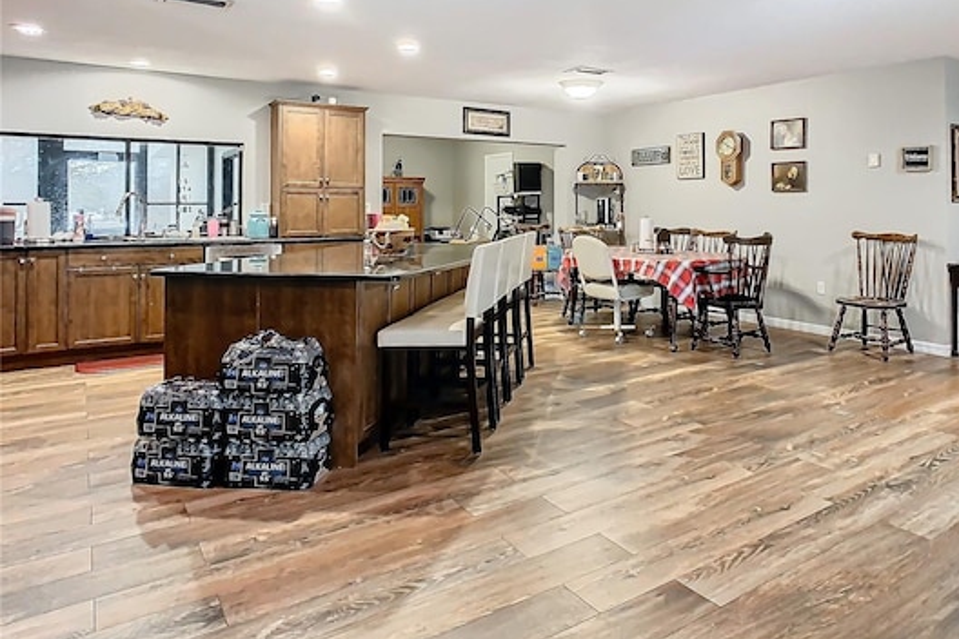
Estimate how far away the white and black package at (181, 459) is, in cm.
289.5
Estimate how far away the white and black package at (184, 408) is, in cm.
291.8
